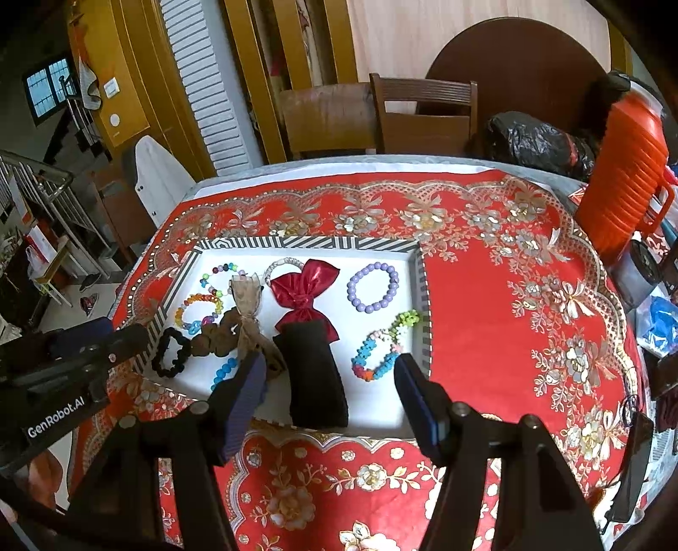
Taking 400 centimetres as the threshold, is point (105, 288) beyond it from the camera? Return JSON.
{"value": false}
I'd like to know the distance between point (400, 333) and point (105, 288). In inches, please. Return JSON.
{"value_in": 94.5}
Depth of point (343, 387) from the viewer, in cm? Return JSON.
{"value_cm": 22.8}
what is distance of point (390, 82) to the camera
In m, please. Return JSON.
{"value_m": 0.636}
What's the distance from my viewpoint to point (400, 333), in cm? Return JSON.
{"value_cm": 27.2}
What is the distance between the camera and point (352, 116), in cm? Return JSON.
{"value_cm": 80.3}
